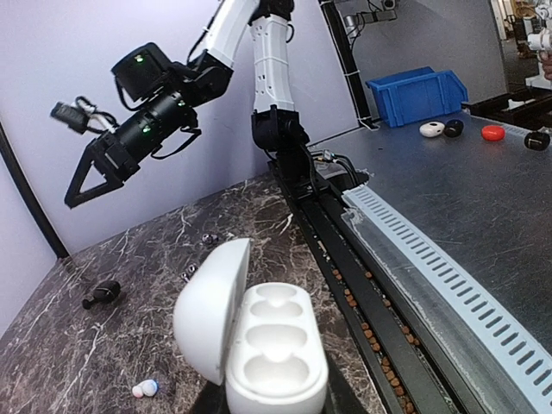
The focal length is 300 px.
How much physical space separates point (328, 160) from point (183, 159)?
1.275 feet

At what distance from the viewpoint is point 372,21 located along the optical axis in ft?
2.182

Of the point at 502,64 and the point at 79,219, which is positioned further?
the point at 502,64

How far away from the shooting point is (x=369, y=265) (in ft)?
1.002

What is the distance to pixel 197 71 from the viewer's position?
37.8cm

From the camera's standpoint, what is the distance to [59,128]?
2.203ft

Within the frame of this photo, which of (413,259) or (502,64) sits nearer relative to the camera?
(413,259)

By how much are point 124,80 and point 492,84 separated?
1.352m

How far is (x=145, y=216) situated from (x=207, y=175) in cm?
22.2

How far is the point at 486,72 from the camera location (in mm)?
919

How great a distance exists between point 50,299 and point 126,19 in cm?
70.3

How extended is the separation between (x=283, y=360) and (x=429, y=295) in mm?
228

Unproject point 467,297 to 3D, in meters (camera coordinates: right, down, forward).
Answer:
(0.175, 0.078, 0.213)

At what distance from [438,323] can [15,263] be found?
36.33 inches

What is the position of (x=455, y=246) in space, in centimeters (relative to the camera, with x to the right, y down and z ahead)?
(19.9, 4.0, 27.0)

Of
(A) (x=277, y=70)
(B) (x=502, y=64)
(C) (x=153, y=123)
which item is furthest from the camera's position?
(B) (x=502, y=64)

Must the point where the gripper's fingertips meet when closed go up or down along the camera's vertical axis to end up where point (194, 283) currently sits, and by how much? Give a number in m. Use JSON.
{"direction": "up", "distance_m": 0.034}

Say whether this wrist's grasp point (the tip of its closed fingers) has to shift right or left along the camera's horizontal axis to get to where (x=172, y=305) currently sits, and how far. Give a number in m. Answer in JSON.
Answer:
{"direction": "left", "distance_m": 0.132}

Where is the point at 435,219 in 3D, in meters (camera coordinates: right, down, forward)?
(0.204, 0.014, 0.324)

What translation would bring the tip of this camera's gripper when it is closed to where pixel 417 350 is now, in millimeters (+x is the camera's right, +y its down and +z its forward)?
(119, 62, 110)

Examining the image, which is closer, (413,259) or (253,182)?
(413,259)

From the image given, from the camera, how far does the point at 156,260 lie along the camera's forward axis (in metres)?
0.505

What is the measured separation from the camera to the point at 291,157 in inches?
21.12

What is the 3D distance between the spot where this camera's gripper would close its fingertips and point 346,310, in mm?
194

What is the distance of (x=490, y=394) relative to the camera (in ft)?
0.437

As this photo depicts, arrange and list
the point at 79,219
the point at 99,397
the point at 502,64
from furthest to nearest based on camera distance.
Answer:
the point at 502,64, the point at 79,219, the point at 99,397

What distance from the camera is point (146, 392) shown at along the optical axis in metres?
0.235
